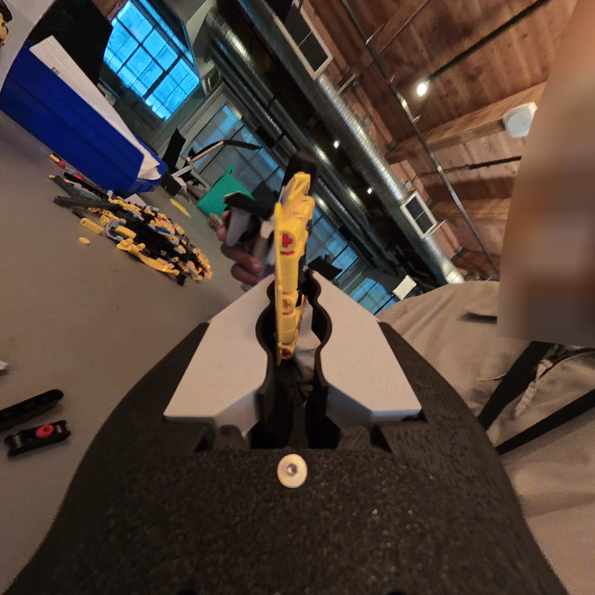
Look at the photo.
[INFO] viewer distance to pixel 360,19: 289.2 cm
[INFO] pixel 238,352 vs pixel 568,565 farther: pixel 568,565
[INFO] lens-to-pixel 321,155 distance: 470.5 cm
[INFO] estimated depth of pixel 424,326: 36.4 cm
